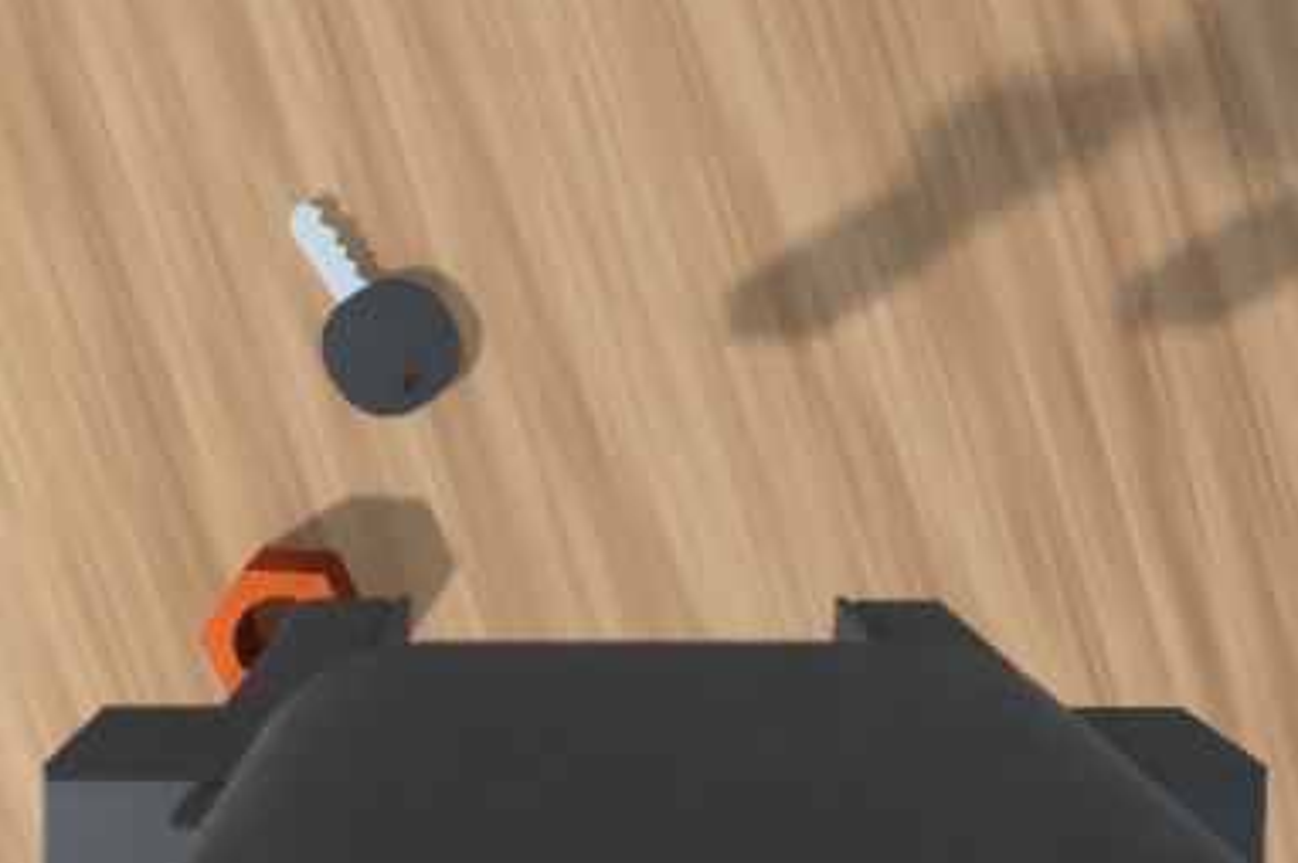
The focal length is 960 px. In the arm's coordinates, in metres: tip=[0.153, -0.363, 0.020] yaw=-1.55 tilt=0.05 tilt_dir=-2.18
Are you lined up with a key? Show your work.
Key: at (378, 327)
Going straight down, the gripper lands at: (593, 523)
Error right in the picture ≈ -0.042 m
Error up in the picture ≈ 0.040 m
Picture right, in the arm's axes = (cos(yaw), sin(yaw)) = (cos(-1.55), sin(-1.55)) = (0.021, -1.000)
Picture up, in the arm's axes = (-sin(yaw), cos(yaw)) = (1.000, 0.021)
Move = error right · picture right + error up · picture up = -0.042 · (0.021, -1.000) + 0.040 · (1.000, 0.021) = (0.039, 0.043) m
New position = tip + move = (0.153, -0.363) + (0.039, 0.043) = (0.192, -0.320) m
Length of the move = √(0.039² + 0.043²) = 0.058 m
Lined up (within 0.02 m)? 0.058 ≥ 0.02, so no
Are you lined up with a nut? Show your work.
Nut: at (263, 579)
Going straight down, the gripper lands at: (593, 523)
Error right in the picture ≈ -0.062 m
Error up in the picture ≈ -0.006 m
Picture right, in the arm's axes = (cos(yaw), sin(yaw)) = (cos(-1.55), sin(-1.55)) = (0.021, -1.000)
Picture up, in the arm's axes = (-sin(yaw), cos(yaw)) = (1.000, 0.021)
Move = error right · picture right + error up · picture up = -0.062 · (0.021, -1.000) + (-0.006) · (1.000, 0.021) = (-0.007, 0.062) m
New position = tip + move = (0.153, -0.363) + (-0.007, 0.062) = (0.146, -0.301) m
Length of the move = √((-0.007)² + 0.062²) = 0.062 m
Lined up (within 0.02 m)? 0.062 ≥ 0.02, so no
